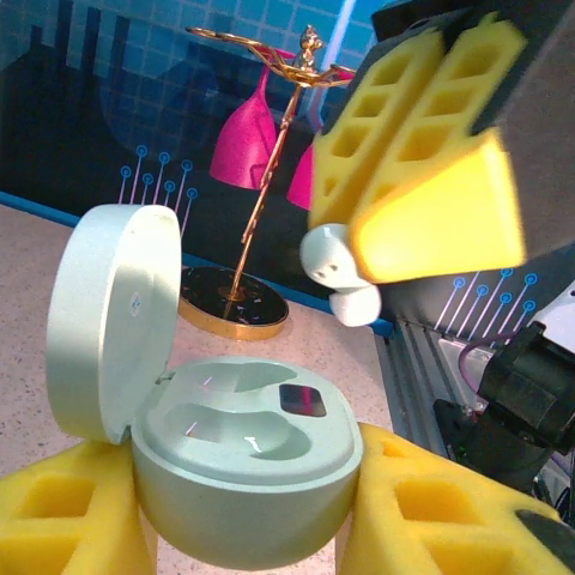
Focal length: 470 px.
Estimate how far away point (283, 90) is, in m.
0.644
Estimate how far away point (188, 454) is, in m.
0.067
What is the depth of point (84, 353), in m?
0.060
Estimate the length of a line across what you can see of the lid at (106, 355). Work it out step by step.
Real size ≈ 3.5 cm
Opposite edges: (95, 438), (128, 206)
Size in the image = √((128 - 95)² + (438 - 206)²) = 234 px
